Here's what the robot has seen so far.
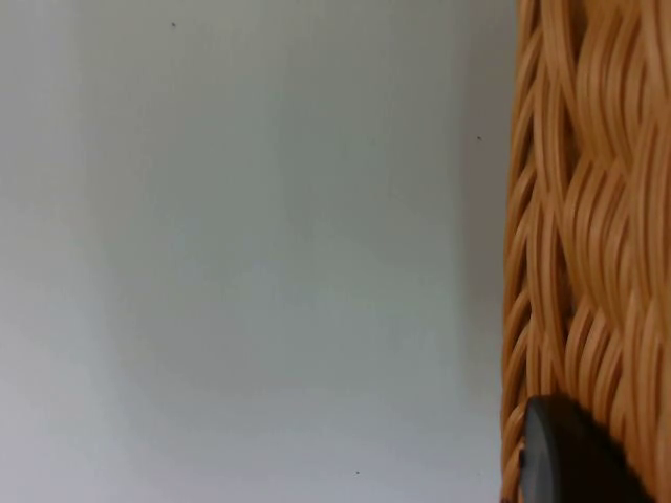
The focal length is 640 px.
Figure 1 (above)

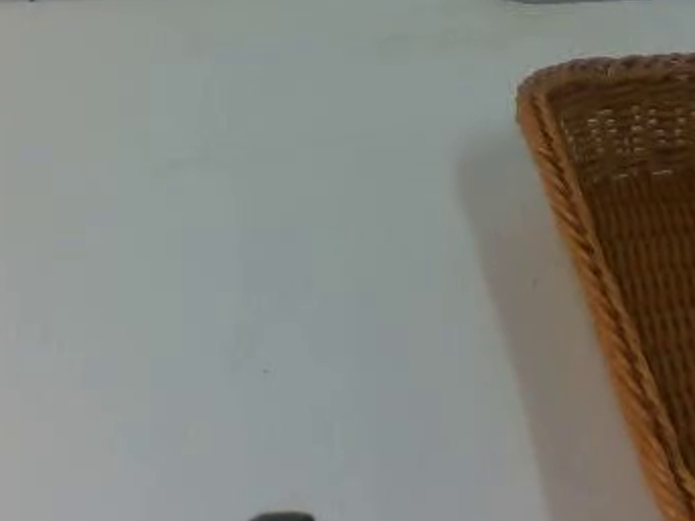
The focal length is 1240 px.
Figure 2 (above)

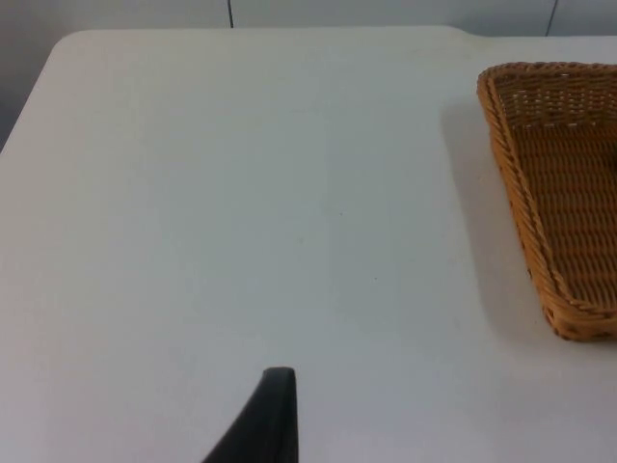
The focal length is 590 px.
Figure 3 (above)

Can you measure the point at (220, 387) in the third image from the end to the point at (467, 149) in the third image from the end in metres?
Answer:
0.15 m
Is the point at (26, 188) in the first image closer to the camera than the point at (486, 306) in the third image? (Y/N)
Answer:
Y
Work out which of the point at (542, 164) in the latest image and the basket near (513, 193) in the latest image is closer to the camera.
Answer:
the basket near (513, 193) in the latest image
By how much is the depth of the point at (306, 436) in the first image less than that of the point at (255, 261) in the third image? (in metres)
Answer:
0.24 m
